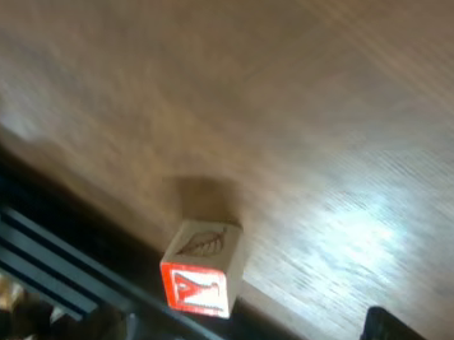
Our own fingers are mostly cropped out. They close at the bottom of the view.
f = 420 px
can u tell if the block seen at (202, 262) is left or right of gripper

Left.

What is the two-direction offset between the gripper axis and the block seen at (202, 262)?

Left 1.6cm and down 3.5cm.

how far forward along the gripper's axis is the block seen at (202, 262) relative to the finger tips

Around 7.2cm.

